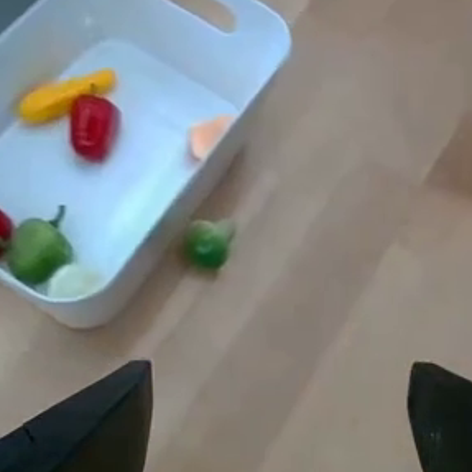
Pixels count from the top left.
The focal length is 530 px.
Operator: Move the yellow pepper at 45,104, not the camera: which way, horizontally, gets it centred in the image?
Robot: right
Operator: Pretend the robot grabs the yellow pepper at 45,104 and brings it to the green pepper at 209,234. Does the gripper carry it left or right in the frame?
Robot: right
Operator: Does the green pepper at 209,234 measure narrower than 13 mm? Yes or no?
Robot: no
Operator: Which way does the green pepper at 209,234 have to go in the picture to reach the yellow pepper at 45,104? Up or down?
Robot: up
